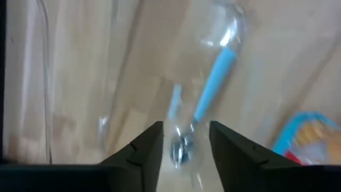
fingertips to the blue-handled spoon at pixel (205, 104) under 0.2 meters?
Yep.
